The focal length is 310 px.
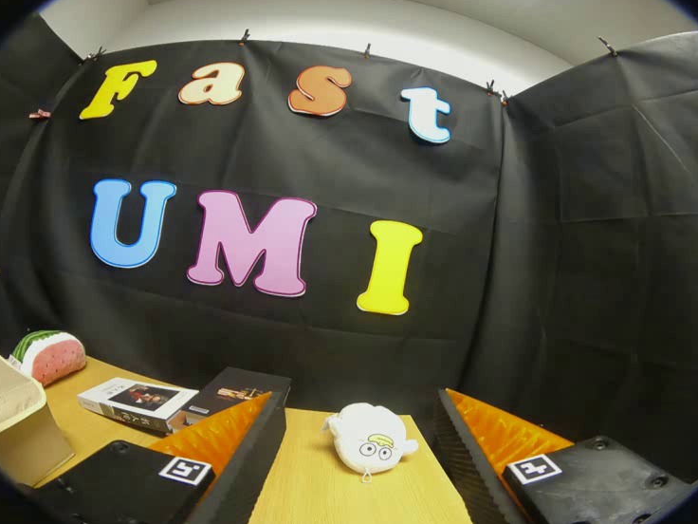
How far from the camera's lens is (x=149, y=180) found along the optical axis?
0.80 metres

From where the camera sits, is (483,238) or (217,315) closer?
(217,315)

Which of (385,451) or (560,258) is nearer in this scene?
(385,451)

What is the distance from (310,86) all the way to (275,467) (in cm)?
120.7

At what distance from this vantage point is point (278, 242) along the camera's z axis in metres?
0.87

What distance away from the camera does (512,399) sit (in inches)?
30.00

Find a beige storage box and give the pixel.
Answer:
(3,413)

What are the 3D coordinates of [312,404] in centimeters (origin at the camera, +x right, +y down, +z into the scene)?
(-11.7, 49.9, 85.5)

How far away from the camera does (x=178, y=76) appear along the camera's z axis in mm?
817

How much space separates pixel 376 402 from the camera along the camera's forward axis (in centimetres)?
89.1

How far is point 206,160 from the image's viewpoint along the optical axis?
2.753ft

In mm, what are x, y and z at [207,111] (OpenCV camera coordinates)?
(-476, -569, 839)

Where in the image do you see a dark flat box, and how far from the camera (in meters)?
[239,387], 0.561 meters

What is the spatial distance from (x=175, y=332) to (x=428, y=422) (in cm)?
88.8

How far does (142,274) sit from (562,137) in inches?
54.81

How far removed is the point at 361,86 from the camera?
0.94 m

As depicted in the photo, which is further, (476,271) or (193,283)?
(476,271)

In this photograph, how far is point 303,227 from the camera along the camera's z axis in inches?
34.77

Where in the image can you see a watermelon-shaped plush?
(53,356)

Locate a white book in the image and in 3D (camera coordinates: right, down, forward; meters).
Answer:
(138, 402), at (-0.434, 0.322, 0.461)

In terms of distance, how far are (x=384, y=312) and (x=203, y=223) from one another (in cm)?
61.7
